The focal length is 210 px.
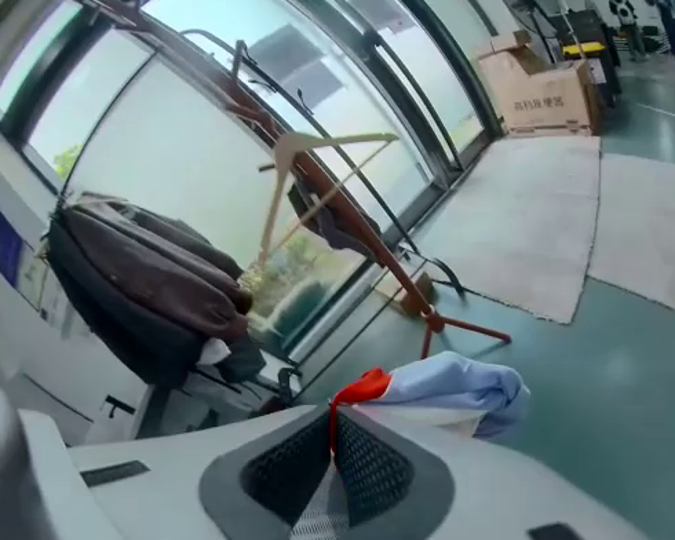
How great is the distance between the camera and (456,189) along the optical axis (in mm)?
1418

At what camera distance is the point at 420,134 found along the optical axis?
4.270 ft

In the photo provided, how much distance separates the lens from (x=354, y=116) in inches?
45.34

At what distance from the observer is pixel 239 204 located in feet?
3.49

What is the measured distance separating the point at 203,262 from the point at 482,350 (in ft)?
3.42

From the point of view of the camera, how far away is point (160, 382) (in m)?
0.48

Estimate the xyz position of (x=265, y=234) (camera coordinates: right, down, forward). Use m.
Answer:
(-0.146, -0.073, 0.412)

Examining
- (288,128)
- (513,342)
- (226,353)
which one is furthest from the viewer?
(288,128)

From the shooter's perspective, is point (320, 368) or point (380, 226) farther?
point (380, 226)

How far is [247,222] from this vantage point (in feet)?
3.61

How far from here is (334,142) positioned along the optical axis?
43.0 cm

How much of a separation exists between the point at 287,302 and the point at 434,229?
110.1 cm

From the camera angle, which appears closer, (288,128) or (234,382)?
(234,382)

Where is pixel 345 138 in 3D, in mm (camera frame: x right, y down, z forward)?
(16, -295, 437)

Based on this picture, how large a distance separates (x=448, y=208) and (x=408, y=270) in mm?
669

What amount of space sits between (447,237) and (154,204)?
5.388ft

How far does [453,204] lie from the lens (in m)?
1.33
